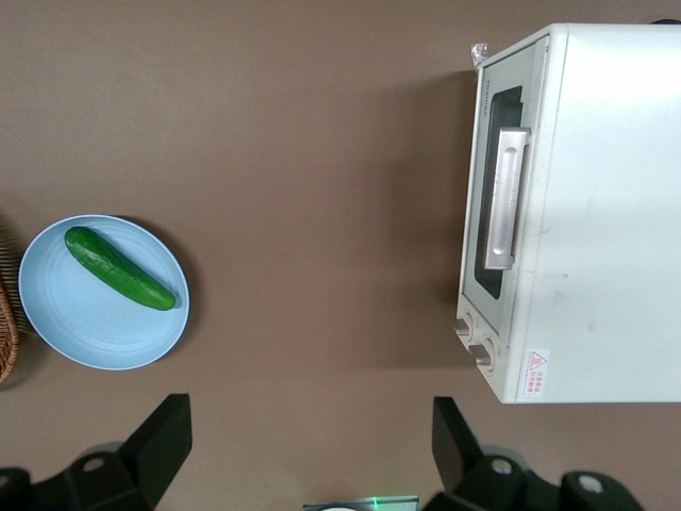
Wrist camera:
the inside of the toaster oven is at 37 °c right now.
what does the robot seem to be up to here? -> it looks like it's getting ready to handle the food on the plate, maybe to put it in the oven.
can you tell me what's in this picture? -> it's a view from above of a brown surface with a green cucumber on a round plate, a white toaster oven on the right, part of a woven basket on the left and black gripper parts along the bottom.
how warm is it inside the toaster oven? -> it's 37 °c inside the toaster oven.
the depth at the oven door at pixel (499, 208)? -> 38.4 centimetres
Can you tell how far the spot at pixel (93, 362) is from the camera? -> 58.3 centimetres
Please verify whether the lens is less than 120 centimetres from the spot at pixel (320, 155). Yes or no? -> Yes
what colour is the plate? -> light blue
